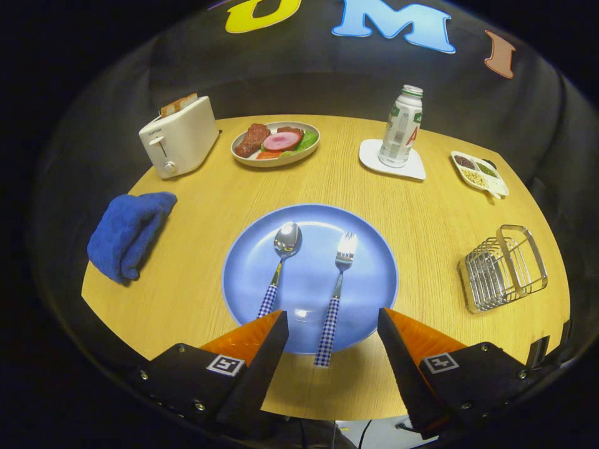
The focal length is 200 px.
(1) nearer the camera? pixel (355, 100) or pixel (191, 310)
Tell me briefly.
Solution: Between pixel (355, 100) and pixel (191, 310), the one more in the foreground is pixel (191, 310).
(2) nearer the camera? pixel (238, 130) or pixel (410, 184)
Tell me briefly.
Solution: Between pixel (238, 130) and pixel (410, 184), the one more in the foreground is pixel (410, 184).
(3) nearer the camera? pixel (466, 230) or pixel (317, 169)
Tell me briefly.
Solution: Between pixel (466, 230) and pixel (317, 169), the one more in the foreground is pixel (466, 230).
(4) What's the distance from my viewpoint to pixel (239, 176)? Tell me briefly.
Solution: The depth of pixel (239, 176) is 39.4 centimetres.
